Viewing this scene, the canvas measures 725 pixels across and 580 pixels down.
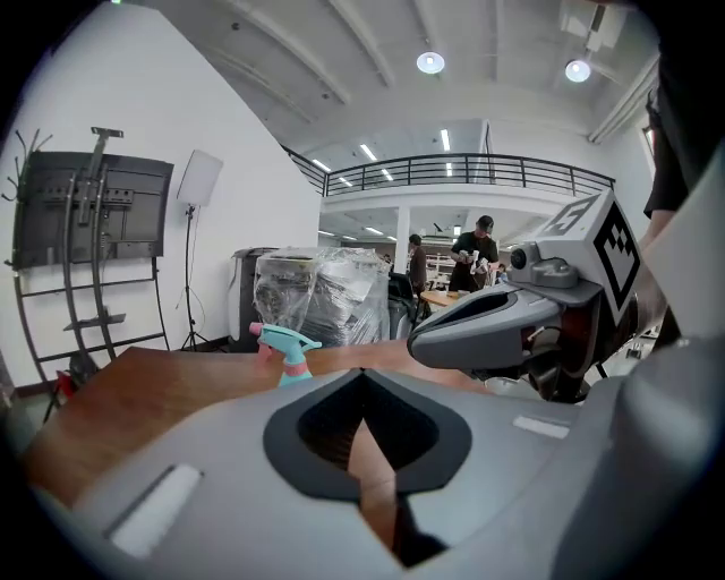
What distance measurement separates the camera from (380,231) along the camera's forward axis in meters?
5.152

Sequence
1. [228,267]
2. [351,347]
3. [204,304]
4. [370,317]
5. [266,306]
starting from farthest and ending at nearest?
1. [228,267]
2. [204,304]
3. [370,317]
4. [266,306]
5. [351,347]

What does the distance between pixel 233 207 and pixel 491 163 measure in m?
4.778

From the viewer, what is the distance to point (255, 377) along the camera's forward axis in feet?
1.077

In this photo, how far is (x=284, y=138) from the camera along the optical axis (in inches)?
129.68

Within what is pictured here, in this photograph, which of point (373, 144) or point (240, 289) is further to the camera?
point (373, 144)

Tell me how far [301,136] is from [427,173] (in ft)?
10.498

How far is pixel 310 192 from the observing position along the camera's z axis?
7.708 ft

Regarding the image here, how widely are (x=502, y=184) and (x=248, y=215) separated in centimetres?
472.4

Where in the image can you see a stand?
[202,182]

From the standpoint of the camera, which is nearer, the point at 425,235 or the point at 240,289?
the point at 240,289

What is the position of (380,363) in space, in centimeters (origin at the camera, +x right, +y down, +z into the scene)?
(5.0, 22.3, 45.9)

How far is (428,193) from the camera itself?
3384 mm

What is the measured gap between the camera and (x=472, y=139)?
9.842ft

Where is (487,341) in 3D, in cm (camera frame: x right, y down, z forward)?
(6.6, 3.0, 7.6)

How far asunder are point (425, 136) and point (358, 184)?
82.15 inches

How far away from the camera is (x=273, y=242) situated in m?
1.840

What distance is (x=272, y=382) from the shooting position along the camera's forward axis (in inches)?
12.84

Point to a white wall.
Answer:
(148, 102)
